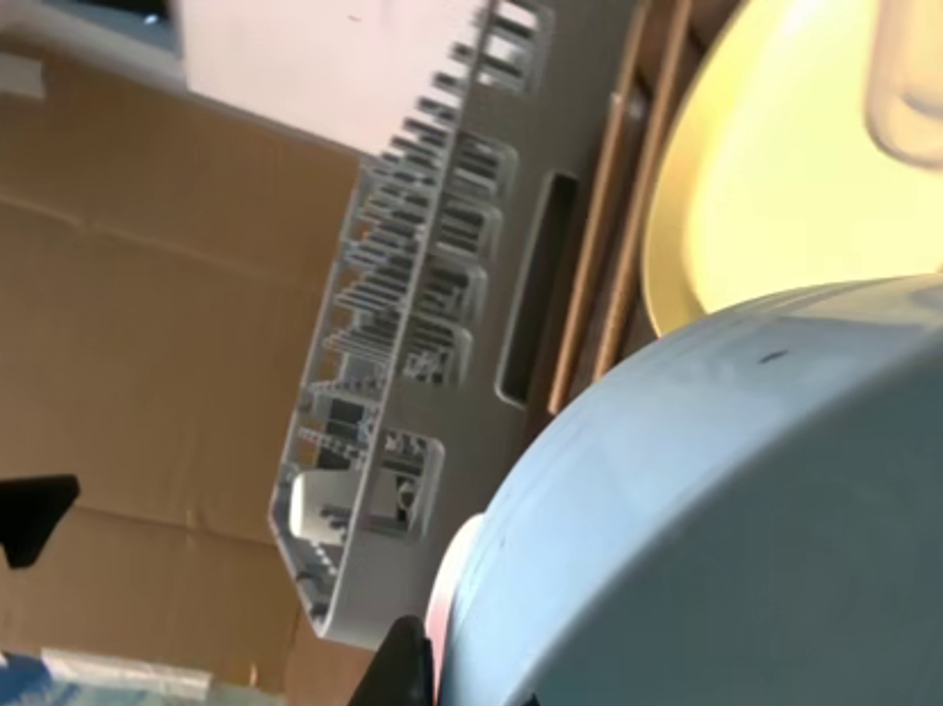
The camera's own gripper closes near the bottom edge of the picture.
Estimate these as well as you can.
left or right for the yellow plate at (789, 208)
Right.
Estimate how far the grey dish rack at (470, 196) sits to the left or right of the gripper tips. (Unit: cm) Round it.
Right by 2 centimetres.
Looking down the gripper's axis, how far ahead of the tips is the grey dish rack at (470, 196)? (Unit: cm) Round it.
40 centimetres.
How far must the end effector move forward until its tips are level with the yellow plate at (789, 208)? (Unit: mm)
217 millimetres.
